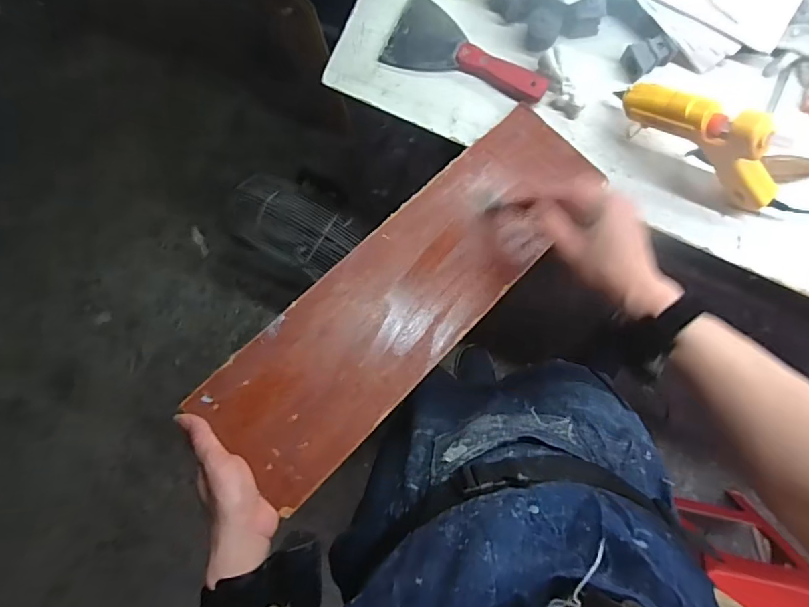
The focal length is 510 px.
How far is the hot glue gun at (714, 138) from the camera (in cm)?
55.9
